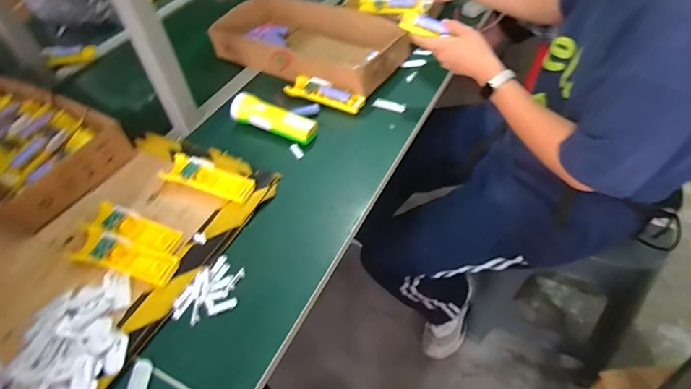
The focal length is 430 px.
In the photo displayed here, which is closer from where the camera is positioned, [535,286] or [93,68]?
[93,68]

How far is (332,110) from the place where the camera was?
84.2 cm

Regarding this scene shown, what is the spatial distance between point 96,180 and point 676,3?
0.857m

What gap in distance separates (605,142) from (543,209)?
220 mm

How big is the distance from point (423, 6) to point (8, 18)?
0.970 meters

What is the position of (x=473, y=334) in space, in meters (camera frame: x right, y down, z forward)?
(0.381, 0.417, 1.269)

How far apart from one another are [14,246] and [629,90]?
89.0cm

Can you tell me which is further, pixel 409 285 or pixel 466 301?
pixel 466 301

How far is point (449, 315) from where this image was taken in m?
1.236

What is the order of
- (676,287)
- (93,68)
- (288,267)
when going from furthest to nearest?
(676,287) → (93,68) → (288,267)

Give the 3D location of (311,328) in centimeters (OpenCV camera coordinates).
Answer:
(-10.2, 39.9, 126.4)

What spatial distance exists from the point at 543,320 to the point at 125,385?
1.219m

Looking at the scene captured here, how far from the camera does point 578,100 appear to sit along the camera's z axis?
65.2 centimetres

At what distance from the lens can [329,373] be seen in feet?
4.007

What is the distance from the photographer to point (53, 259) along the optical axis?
0.637 metres

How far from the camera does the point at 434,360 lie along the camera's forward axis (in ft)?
4.007

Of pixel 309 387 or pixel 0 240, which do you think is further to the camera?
pixel 309 387

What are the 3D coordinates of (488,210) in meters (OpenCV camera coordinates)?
(0.286, 0.033, 0.852)

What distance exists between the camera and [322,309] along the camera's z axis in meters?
1.283

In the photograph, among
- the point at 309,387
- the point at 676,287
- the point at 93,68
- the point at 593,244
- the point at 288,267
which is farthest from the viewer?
the point at 676,287

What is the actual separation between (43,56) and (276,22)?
565mm

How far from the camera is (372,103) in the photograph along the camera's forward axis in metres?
0.854

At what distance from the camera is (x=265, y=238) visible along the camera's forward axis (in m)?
0.647
